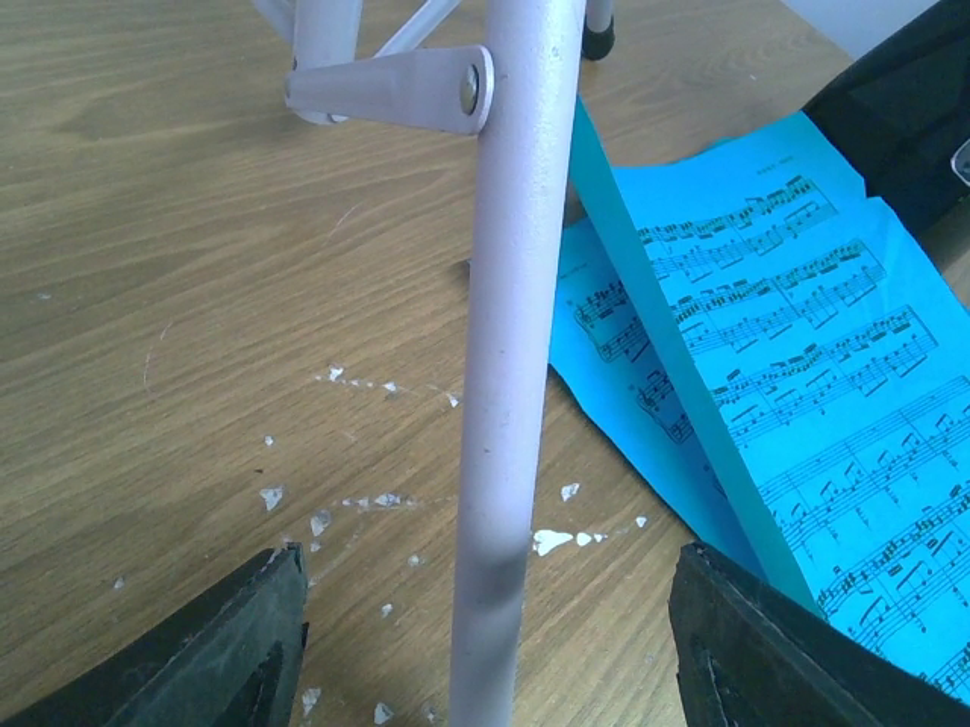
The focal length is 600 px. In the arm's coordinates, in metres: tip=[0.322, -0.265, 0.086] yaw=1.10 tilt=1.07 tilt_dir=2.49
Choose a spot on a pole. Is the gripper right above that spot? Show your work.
Pole: pixel (534, 37)
Where the gripper would land: (487, 582)
Gap right in the picture ≈ -0.014 m, ignoring height (the point only appears right of the landing spot because of the viewpoint)
Gap up in the picture ≈ 0.047 m
Picture right, in the arm's axes = (cos(yaw), sin(yaw)) = (cos(1.10), sin(1.10)) = (0.454, 0.891)
Picture up, in the arm's axes = (-sin(yaw), cos(yaw)) = (-0.891, 0.454)
Move = gap right · picture right + gap up · picture up = -0.014 · (0.454, 0.891) + 0.047 · (-0.891, 0.454) = (-0.048, 0.009) m
Target = tip + move = (0.322, -0.265) + (-0.048, 0.009) = (0.274, -0.256) m
Length of the move = √((-0.048)² + 0.009²) = 0.049 m
Lined up (within 0.02 m)? 0.049 ≥ 0.02, so no
